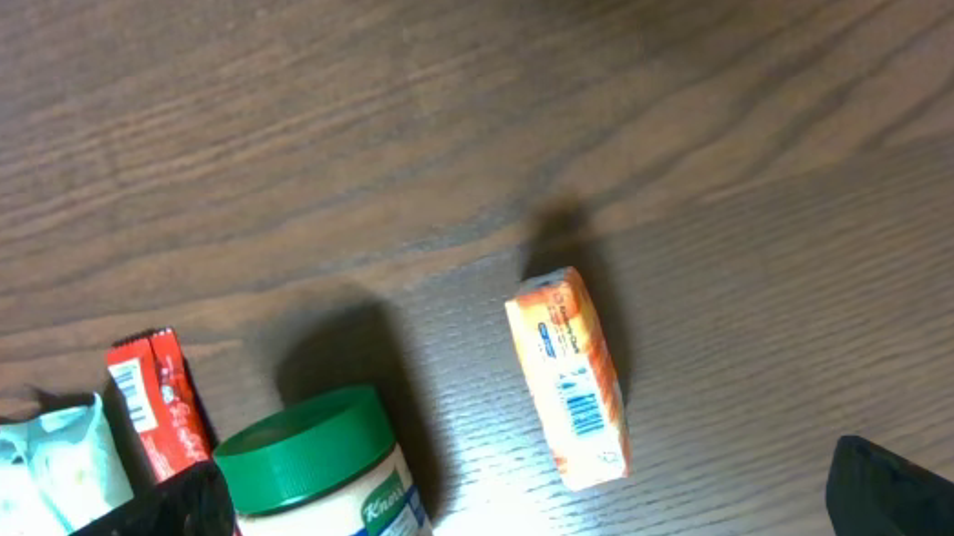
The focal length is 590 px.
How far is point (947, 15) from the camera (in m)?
0.235
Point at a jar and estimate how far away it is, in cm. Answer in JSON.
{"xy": [331, 516], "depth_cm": 20.9}
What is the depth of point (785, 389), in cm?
25.7
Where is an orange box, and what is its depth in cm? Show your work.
Location: (559, 340)
Endpoints: (538, 278), (606, 481)
Span in pixels = √((606 - 538)² + (481 - 278)²) = 214 px
Actual span ≈ 7.7 cm
Depth = focal length × actual span / span in pixels = 590 × 7.7 / 214 = 21.2 cm
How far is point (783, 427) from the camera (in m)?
0.259
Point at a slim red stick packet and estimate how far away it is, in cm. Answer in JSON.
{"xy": [145, 358], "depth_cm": 26.9}
